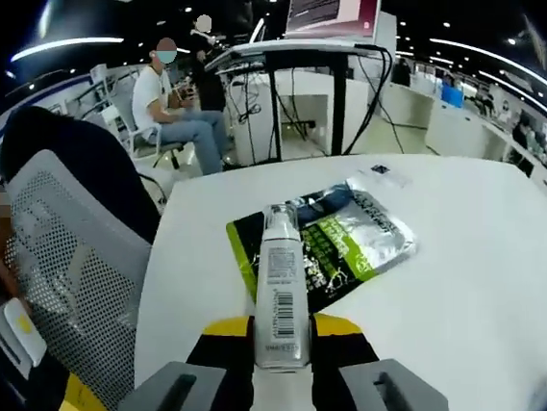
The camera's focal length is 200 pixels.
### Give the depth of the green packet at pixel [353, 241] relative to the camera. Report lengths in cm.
16.8 centimeters

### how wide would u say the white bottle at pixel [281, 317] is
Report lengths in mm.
28 millimeters

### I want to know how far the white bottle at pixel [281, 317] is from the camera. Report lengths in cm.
10.0 centimeters

